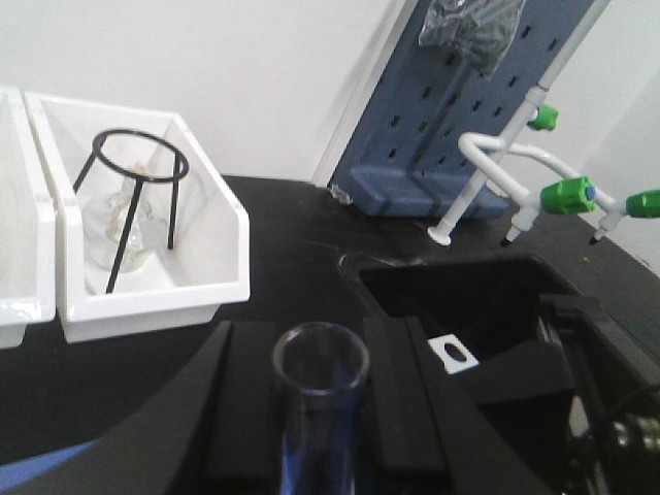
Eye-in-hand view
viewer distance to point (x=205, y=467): 7.4 centimeters.
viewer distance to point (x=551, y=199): 60.1 centimeters.
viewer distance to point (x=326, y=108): 77.4 centimeters.
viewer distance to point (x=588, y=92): 117.4 centimeters.
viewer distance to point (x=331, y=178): 85.5 centimeters.
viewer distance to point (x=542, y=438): 20.7 centimeters.
